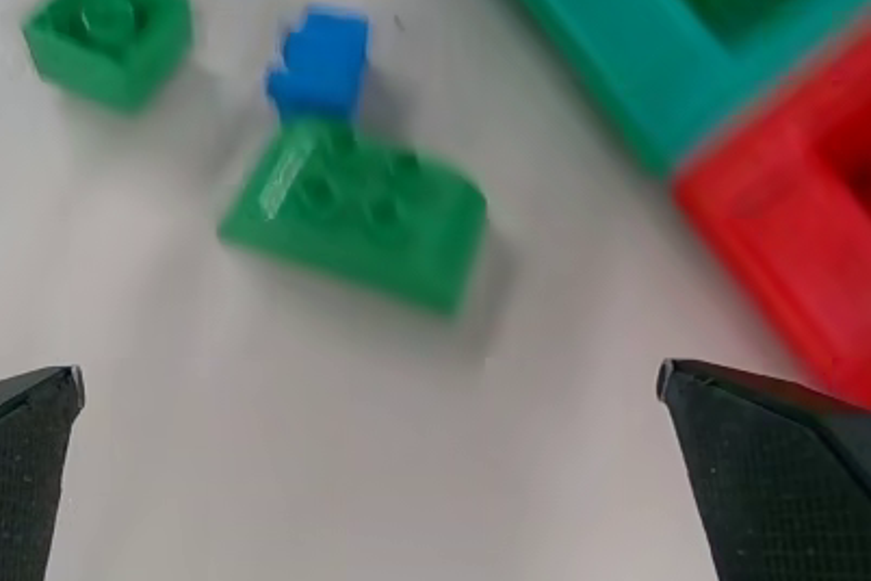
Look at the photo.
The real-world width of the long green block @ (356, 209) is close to 3.3 cm.
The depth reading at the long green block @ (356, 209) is 20.0 cm.
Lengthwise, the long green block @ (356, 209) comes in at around 5.9 cm.
